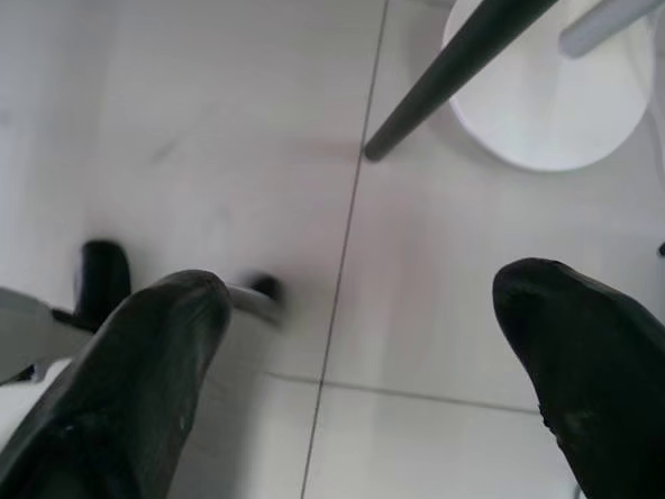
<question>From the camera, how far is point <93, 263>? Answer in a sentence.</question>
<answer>The camera sees point <93, 263> at a depth of 0.592 m.</answer>
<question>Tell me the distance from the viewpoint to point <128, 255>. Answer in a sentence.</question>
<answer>Point <128, 255> appears at a camera distance of 0.628 m.</answer>
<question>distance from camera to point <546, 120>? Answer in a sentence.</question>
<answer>The depth of point <546, 120> is 0.678 m.</answer>
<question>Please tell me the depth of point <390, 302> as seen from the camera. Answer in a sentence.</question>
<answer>From where the picture was taken, point <390, 302> is about 0.685 m away.</answer>
